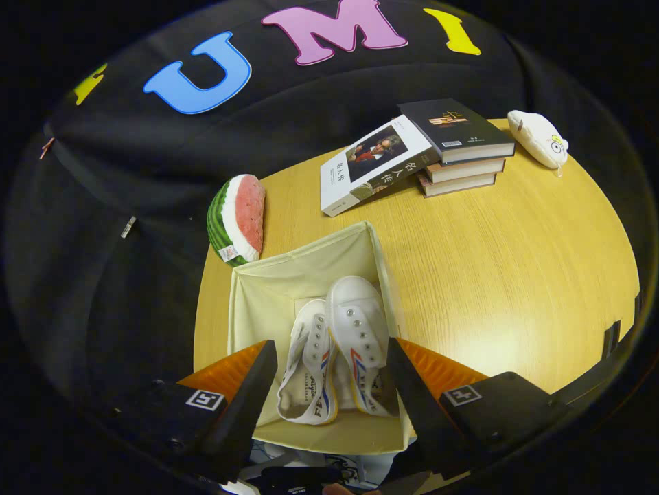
Hey, which is nearer the camera, the watermelon-slice plush located at (237, 220) or the point at (429, 262)? Answer in JSON. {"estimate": "point at (429, 262)"}
How far does the point at (200, 262) lie from the point of view of this shot? [mm] Answer in JSON. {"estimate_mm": 868}
Please report the distance between the lens and the cream fabric storage box located at (292, 274). [mm] Answer in JSON. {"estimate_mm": 302}
